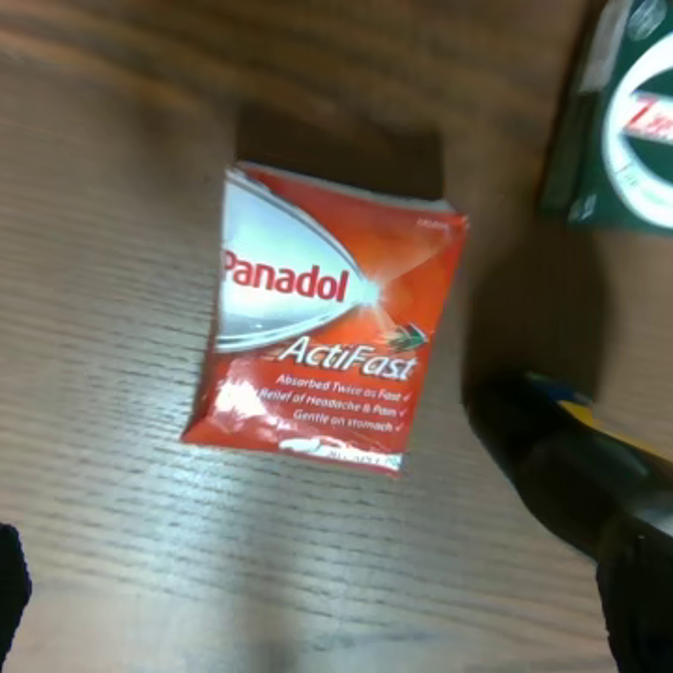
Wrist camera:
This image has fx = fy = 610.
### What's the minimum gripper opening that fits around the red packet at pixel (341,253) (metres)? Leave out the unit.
0.064

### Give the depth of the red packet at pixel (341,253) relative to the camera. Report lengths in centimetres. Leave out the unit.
17.2

